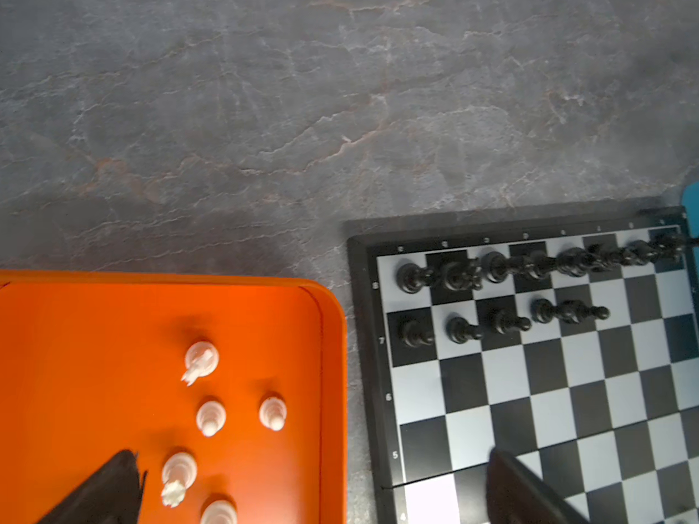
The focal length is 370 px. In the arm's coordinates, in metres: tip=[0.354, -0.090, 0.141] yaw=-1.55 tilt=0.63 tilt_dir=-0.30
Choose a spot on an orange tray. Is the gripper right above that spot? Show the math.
Orange tray: at (45, 377)
Spot straight below the gripper: (261, 376)
Error right in the picture ~ -0.114 m
Error up in the picture ~ 0.003 m
Picture right, in the arm's axes = (cos(yaw), sin(yaw)) = (cos(-1.55), sin(-1.55)) = (0.021, -1.000)
Picture up, in the arm's axes = (-sin(yaw), cos(yaw)) = (1.000, 0.021)
Move = error right * picture right + error up * picture up = -0.114 * (0.021, -1.000) + 0.003 * (1.000, 0.021) = (0.001, 0.114) m
New position = tip + move = (0.354, -0.090) + (0.001, 0.114) = (0.355, 0.024) m
Distance to move = sqrt(0.001**2 + 0.114**2) = 0.114 m
Lined up (within 0.02 m)? 0.114 >= 0.02, so no
